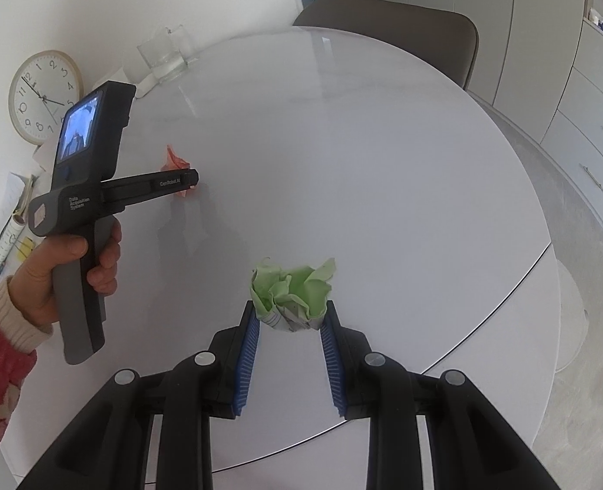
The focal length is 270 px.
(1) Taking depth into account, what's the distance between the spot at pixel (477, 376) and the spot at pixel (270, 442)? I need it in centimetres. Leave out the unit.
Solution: 15.8
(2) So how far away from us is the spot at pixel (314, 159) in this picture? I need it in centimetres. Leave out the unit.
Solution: 26.3
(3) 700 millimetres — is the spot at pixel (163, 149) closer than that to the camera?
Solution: yes
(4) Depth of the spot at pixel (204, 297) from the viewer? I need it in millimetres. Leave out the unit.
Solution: 216
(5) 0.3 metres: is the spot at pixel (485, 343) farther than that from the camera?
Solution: no
